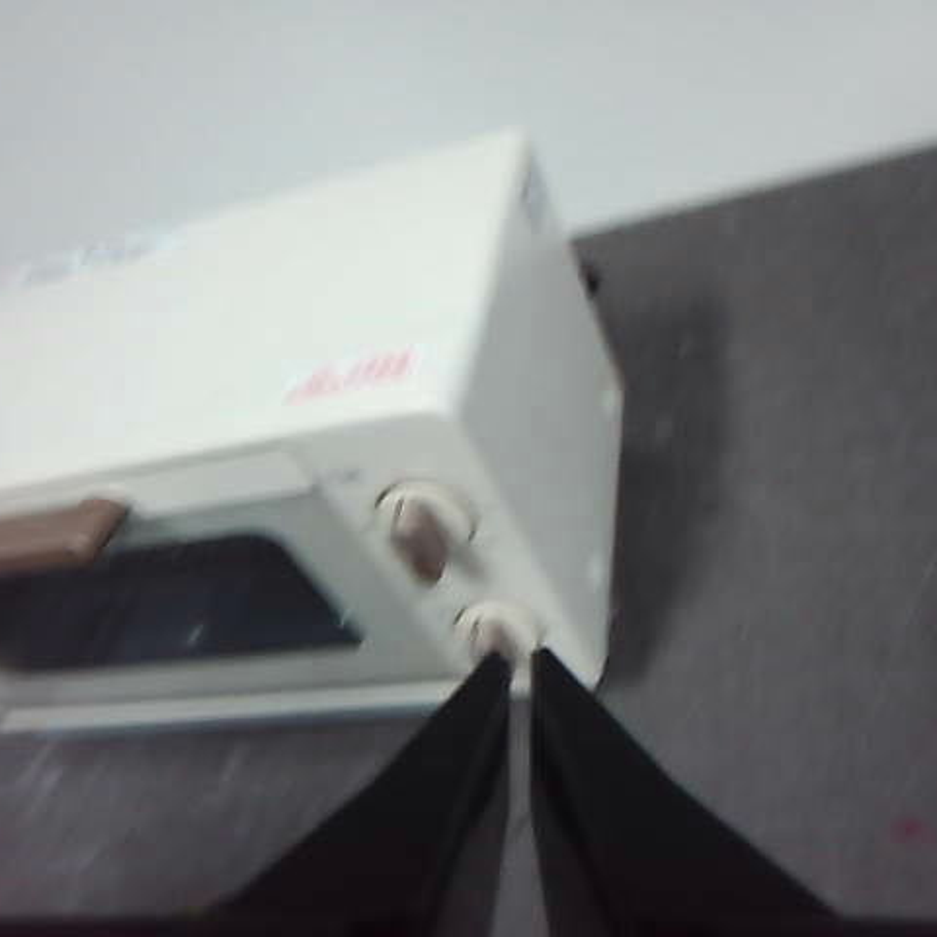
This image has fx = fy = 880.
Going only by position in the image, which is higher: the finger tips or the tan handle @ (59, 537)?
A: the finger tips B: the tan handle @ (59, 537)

B: the tan handle @ (59, 537)

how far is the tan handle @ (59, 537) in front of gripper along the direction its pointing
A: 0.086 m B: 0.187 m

B: 0.187 m

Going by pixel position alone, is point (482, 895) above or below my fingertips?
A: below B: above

A: below

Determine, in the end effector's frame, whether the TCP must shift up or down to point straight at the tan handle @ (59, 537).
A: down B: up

A: down

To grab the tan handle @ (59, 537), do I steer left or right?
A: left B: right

A: left

